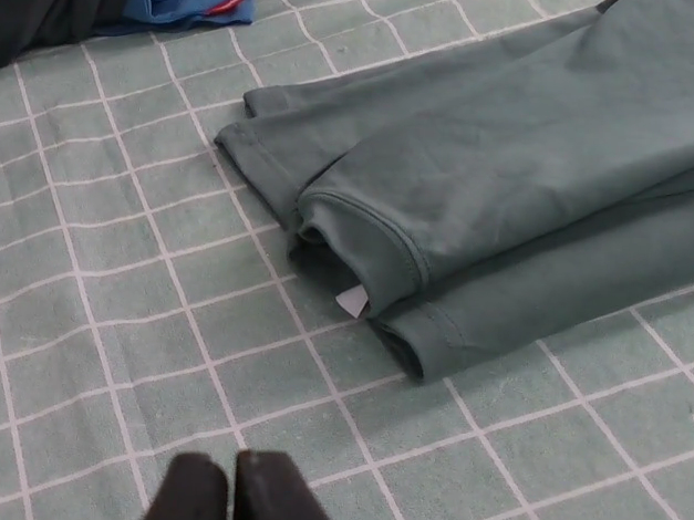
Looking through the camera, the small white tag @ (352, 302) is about 45.3 cm away.
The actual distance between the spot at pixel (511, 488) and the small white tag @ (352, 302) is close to 10.4 cm.
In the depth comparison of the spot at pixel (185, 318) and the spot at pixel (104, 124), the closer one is the spot at pixel (185, 318).
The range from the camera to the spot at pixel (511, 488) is 41.2 cm.
